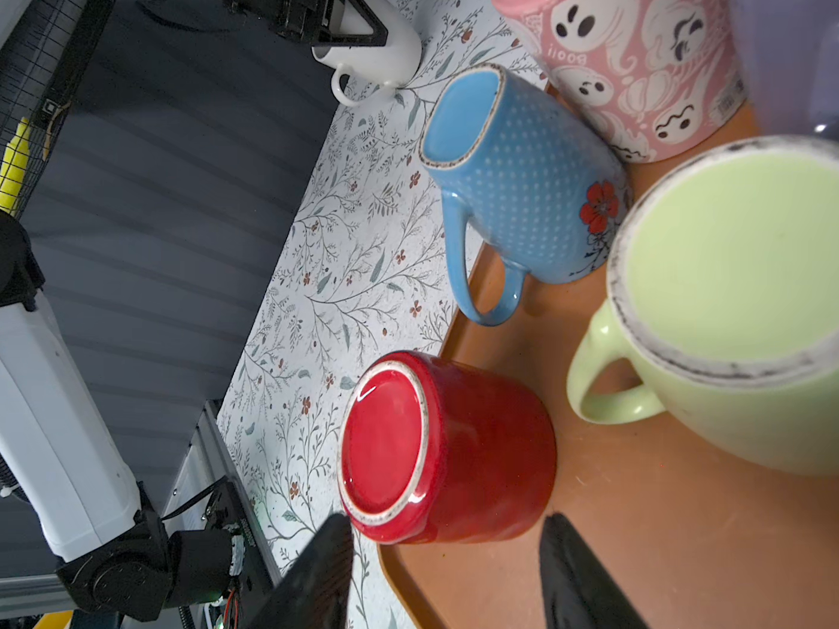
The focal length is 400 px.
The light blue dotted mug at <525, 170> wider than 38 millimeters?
Yes.
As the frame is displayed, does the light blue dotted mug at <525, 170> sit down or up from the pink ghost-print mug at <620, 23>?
Down.
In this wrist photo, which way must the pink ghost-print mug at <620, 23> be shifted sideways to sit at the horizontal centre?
Left.
